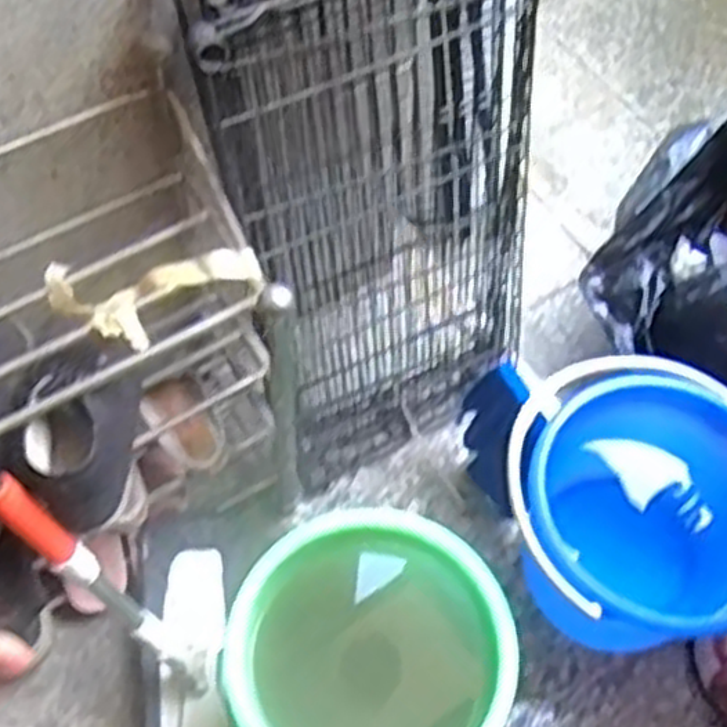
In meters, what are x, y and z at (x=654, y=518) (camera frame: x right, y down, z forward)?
(0.436, 0.232, 1.478)

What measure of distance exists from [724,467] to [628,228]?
51.1 centimetres

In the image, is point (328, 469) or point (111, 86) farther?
point (328, 469)

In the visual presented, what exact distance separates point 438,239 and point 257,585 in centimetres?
47.0

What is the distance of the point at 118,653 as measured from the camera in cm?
127.4

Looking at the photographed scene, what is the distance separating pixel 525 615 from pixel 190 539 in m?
0.460

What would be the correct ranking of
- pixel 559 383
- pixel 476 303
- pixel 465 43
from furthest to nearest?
1. pixel 476 303
2. pixel 559 383
3. pixel 465 43

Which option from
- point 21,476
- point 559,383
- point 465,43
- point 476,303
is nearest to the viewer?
point 21,476

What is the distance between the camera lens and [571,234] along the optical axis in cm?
181.7

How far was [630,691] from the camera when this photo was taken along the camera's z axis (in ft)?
4.196

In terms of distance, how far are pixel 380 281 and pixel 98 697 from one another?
2.091 ft

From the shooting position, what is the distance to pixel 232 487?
138.1 cm

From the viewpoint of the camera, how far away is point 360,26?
941mm

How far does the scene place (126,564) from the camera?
49.49 inches

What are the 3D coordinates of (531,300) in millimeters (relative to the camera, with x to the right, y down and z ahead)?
(298, -112, 1740)

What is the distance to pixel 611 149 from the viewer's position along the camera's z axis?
1.909 m

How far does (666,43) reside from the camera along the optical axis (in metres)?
2.059

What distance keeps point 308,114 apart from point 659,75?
4.174 ft

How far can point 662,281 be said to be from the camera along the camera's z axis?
1.545 metres

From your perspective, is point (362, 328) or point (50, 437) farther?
point (362, 328)

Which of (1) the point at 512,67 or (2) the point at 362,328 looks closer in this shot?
(1) the point at 512,67

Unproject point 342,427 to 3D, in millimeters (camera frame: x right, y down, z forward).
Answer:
(-31, 91, 1398)

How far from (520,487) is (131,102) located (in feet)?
1.985
